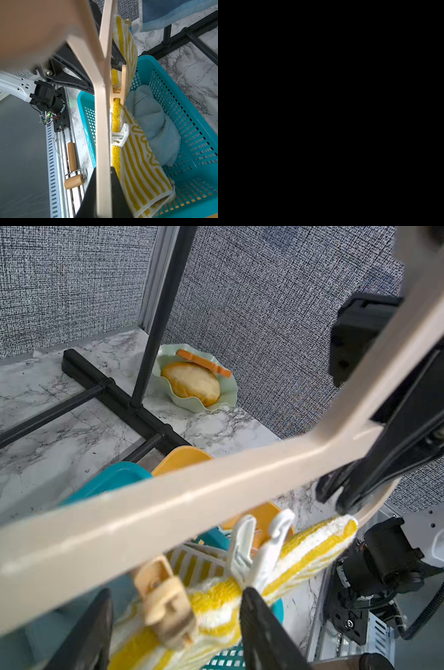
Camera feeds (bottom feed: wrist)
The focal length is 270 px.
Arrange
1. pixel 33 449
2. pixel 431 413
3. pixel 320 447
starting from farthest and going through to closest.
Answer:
1. pixel 33 449
2. pixel 431 413
3. pixel 320 447

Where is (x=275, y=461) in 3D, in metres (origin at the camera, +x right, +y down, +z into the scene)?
(0.014, 0.003, 0.077)

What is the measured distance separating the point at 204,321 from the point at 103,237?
1.008 feet

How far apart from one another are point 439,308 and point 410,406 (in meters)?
0.071

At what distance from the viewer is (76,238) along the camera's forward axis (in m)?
0.484

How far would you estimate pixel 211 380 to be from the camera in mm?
626

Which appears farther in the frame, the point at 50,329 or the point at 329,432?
the point at 50,329

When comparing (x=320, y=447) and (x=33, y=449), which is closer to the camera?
(x=320, y=447)

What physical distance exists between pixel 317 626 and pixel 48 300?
0.733m

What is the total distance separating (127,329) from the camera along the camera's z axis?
2.375ft

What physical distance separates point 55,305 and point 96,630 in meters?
0.638

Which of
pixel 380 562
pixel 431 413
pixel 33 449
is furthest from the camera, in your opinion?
pixel 380 562

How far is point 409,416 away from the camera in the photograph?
0.136 m

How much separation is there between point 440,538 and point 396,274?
453 millimetres

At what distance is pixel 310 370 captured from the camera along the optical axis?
2.338 ft

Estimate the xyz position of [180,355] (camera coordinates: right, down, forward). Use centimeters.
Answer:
(-9.3, -19.0, 59.0)

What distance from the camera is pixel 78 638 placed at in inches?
2.50

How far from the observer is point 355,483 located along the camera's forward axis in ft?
0.461

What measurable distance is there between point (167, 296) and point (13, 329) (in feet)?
1.110

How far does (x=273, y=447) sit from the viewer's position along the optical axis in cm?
8.1

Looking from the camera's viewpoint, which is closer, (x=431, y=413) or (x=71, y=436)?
(x=431, y=413)

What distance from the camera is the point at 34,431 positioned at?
15.87 inches

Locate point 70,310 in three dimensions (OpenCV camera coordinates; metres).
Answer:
(-0.338, -0.288, 0.555)
